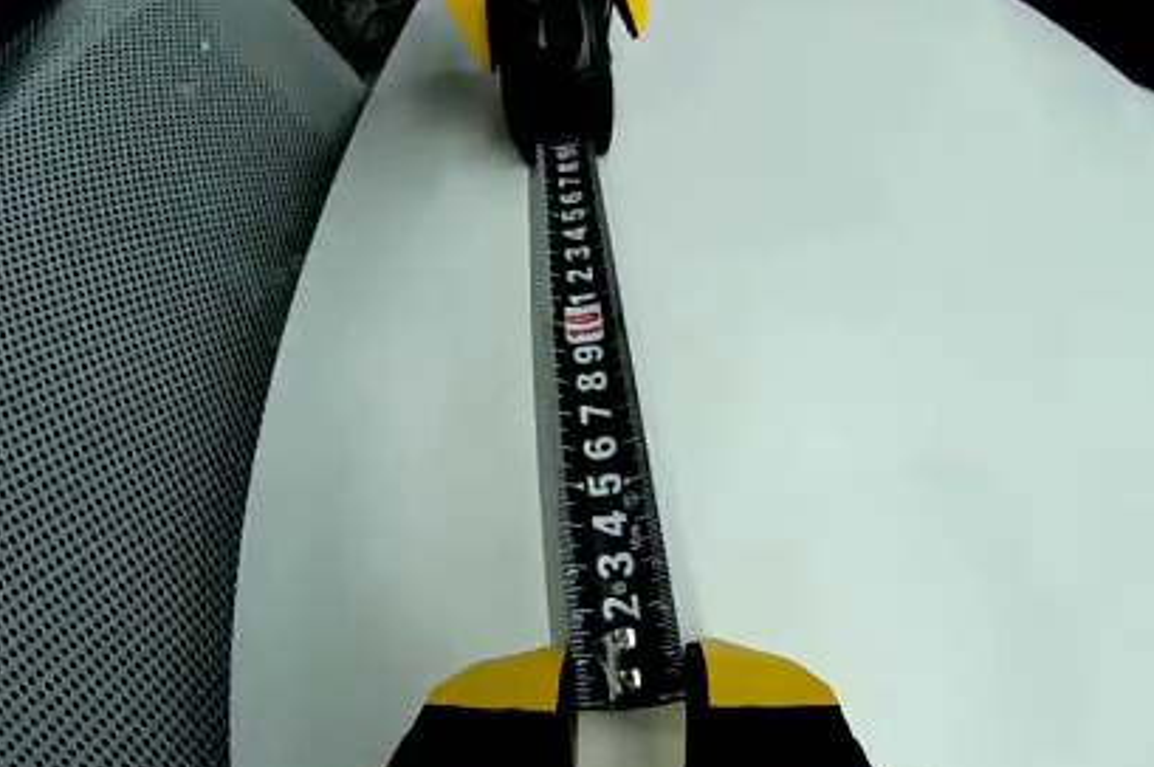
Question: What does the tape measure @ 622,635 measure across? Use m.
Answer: 0.02

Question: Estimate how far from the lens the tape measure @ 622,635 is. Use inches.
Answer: 5

